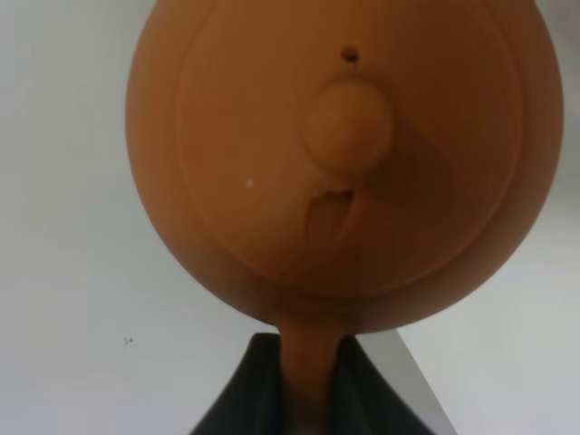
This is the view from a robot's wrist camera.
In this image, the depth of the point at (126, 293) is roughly 30.1 cm.
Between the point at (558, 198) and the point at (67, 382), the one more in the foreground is the point at (558, 198).
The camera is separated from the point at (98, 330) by 29.9 cm.
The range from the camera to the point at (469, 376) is 28.0 cm.
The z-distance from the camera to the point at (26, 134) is 27.8 cm.
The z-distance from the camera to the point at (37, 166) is 28.1 cm.
